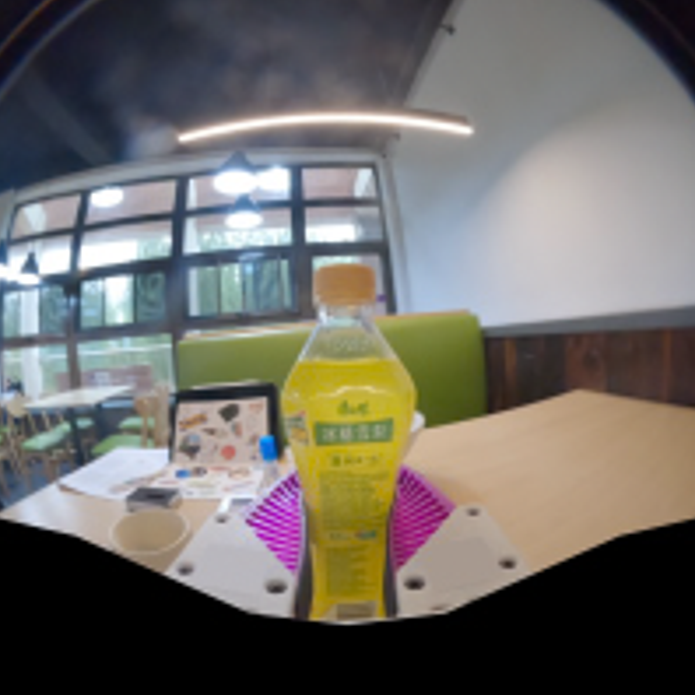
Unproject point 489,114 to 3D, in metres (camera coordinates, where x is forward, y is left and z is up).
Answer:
(1.131, -0.761, 1.252)

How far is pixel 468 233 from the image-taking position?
1.669 meters

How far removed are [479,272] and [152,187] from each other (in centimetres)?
321.1

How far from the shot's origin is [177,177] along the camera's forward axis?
2.501m

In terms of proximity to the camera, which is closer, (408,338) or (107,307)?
(408,338)

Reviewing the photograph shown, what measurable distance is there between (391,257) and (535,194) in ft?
6.518

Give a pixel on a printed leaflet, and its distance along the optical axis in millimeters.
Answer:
(215,433), 575 millimeters

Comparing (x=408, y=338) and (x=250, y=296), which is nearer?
(x=408, y=338)

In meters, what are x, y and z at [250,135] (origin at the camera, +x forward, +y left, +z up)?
(2.279, 0.920, 2.011)

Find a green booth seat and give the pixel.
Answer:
(254,359)

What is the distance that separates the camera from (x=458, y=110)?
139.1 cm

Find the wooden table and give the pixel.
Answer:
(605, 447)

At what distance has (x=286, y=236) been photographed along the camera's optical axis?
2879 millimetres

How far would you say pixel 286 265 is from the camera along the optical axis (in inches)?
113.68

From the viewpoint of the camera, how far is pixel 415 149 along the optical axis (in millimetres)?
2087

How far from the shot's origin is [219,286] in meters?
2.720

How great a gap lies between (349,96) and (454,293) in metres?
1.974

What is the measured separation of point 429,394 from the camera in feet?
3.885

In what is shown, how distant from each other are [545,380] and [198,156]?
3296mm
